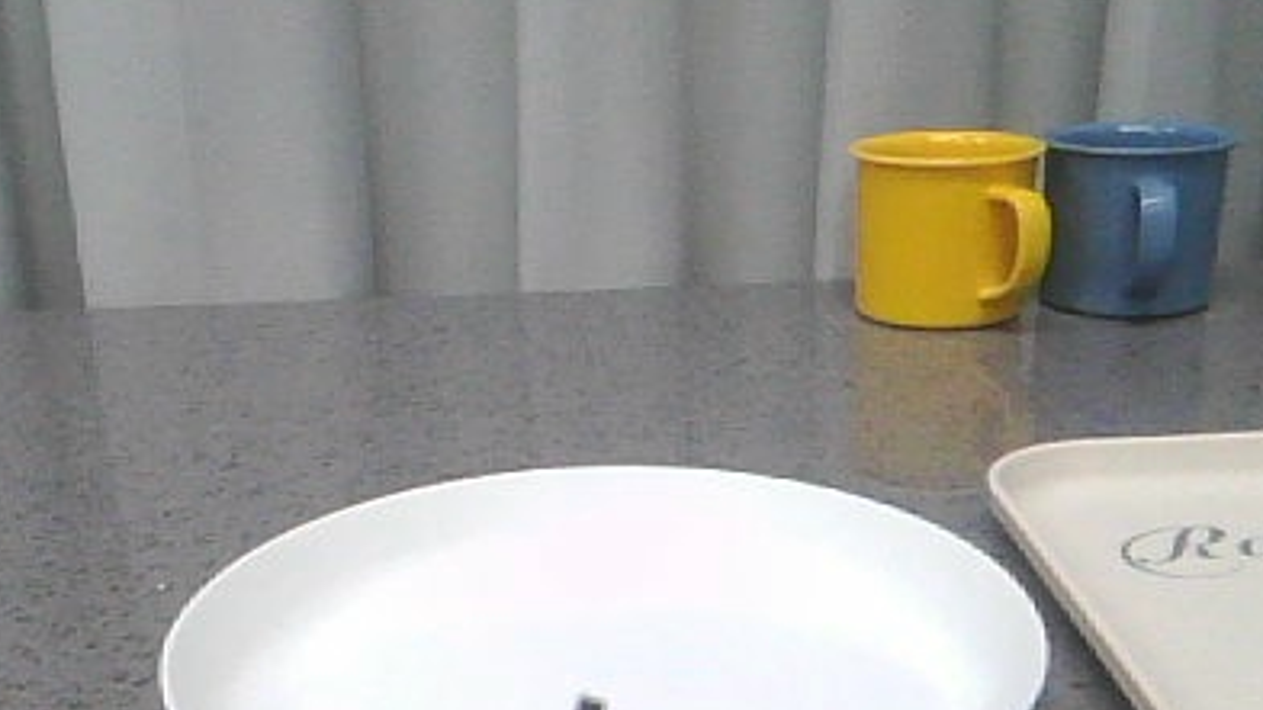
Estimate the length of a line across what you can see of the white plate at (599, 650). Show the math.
True size ≈ 17.6 cm
Edge pixels: (158, 669), (1042, 690)
Size in pixels = √((1042 - 158)² + (690 - 669)²) = 884 px
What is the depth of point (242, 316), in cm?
70.6
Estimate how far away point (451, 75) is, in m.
0.697
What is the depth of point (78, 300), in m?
0.735
